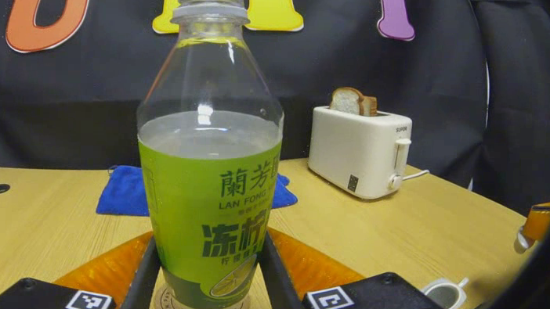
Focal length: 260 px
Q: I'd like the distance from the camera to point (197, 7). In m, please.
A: About 0.074 meters.
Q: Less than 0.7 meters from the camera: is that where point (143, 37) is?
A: Yes.
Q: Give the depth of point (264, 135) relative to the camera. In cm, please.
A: About 8.8 centimeters.
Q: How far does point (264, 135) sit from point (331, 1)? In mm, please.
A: About 567 millimeters.
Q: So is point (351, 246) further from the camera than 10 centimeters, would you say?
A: Yes.
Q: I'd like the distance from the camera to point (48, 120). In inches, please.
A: About 14.5 inches.
